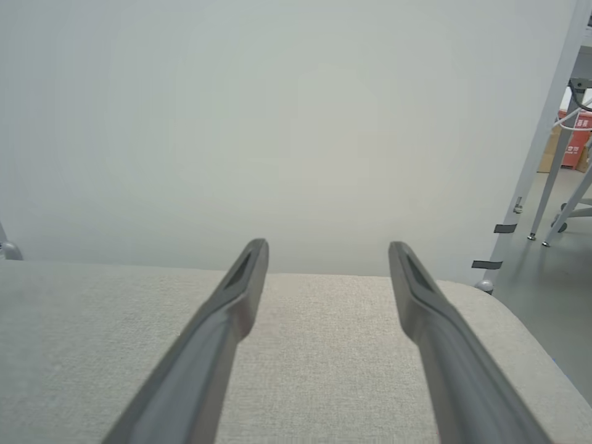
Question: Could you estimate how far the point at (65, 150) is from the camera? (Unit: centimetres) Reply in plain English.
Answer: The point at (65, 150) sits 64.8 cm from the camera.

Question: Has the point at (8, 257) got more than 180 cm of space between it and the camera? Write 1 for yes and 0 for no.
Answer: 0

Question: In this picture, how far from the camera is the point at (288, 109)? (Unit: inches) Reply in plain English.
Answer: The camera sees the point at (288, 109) at a depth of 21.9 in.

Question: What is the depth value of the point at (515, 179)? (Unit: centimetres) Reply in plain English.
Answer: The point at (515, 179) has a depth from the camera of 56.0 cm.

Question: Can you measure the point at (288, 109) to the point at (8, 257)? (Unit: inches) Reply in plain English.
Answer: The Euclidean distance from the point at (288, 109) to the point at (8, 257) measures 32.1 in.

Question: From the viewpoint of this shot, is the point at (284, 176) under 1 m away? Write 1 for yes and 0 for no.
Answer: 1

